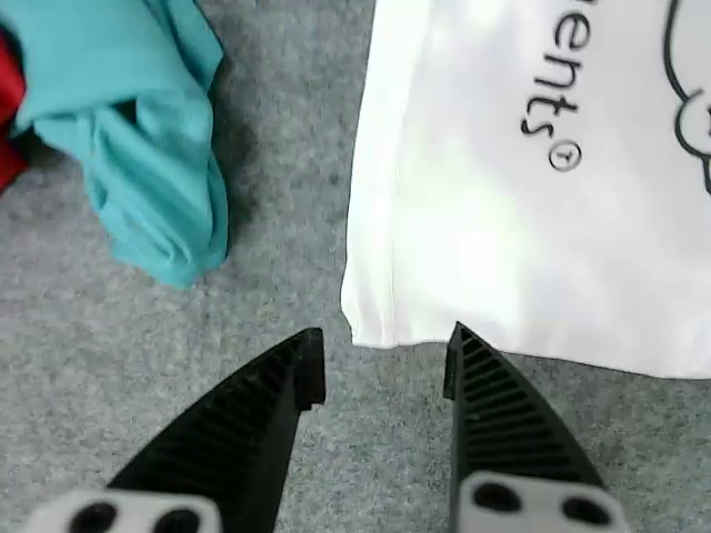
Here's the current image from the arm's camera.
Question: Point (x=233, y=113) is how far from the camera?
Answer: about 19.3 centimeters

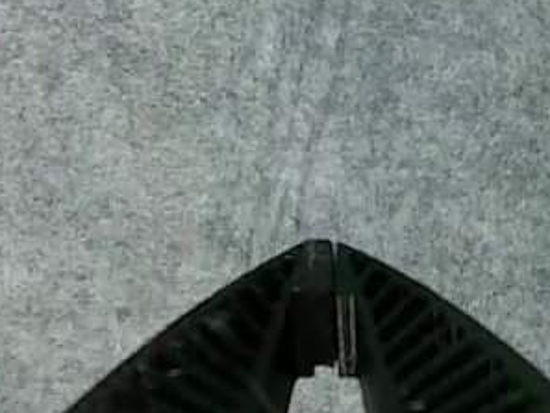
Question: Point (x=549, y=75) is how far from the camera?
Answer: about 21.1 centimeters

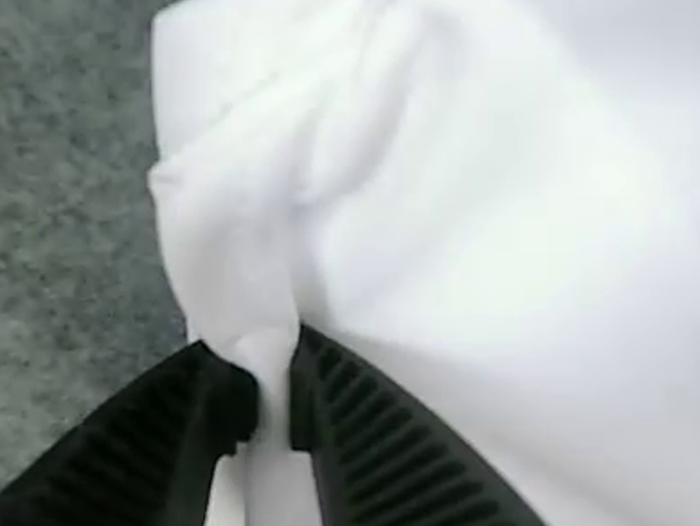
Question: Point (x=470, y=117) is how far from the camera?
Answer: about 10.2 centimeters

